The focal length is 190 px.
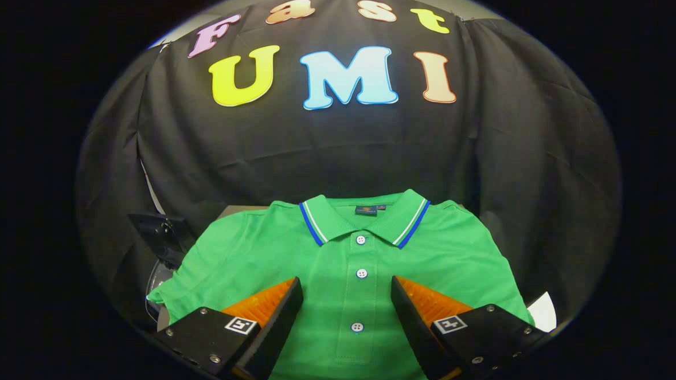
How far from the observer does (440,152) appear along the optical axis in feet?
2.290

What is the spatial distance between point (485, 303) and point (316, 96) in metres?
0.772

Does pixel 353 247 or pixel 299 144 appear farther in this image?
pixel 299 144

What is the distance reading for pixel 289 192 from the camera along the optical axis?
2.619 feet

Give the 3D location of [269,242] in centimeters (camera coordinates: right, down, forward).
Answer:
(-7.4, 6.3, 18.6)

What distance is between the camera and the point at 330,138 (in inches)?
27.64

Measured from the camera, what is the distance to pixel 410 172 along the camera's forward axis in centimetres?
75.2

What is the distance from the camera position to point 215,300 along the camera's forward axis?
0.113 m

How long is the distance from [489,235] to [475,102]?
0.756 metres

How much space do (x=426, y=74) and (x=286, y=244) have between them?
0.796 metres

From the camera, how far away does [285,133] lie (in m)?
0.693

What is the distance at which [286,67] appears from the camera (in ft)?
1.867

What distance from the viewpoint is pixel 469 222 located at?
18.1 cm

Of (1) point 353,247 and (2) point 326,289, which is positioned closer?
(2) point 326,289

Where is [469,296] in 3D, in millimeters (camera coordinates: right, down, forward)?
(107, 99, 101)

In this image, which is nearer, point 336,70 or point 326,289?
point 326,289

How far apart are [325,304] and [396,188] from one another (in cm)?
73.4

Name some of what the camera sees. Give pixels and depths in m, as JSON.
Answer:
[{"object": "green polo shirt", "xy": [346, 287], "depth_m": 0.132}, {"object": "booth wall", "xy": [346, 144], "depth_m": 0.710}]
